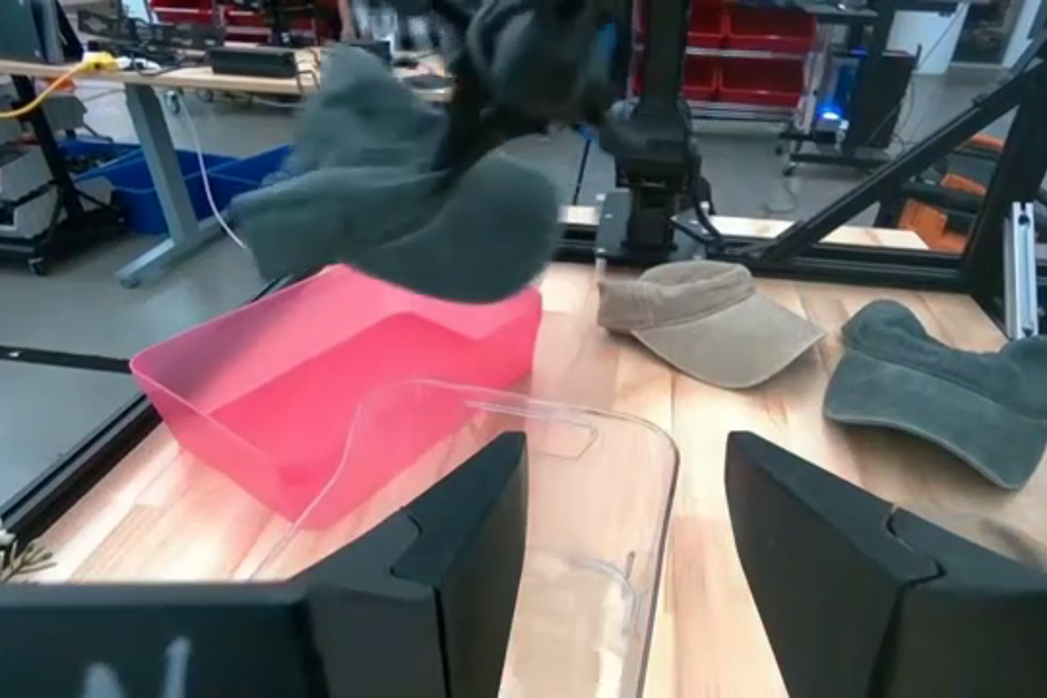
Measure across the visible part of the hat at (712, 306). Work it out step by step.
Actual size ≈ 11.1 cm
Endpoints: (678, 367), (736, 265)
Size in the image = √((736 - 678)² + (367 - 265)²) = 117 px
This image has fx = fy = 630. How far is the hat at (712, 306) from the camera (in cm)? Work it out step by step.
Distance = focal length × actual size / size in the image = 630 × 11.1 / 117 = 59.8 cm
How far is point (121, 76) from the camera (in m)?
2.065
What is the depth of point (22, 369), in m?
2.097
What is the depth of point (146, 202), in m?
2.959
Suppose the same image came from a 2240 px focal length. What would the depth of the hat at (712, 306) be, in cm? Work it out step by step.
Distance = focal length × actual size / size in the image = 2240 × 11.1 / 117 = 212.5 cm
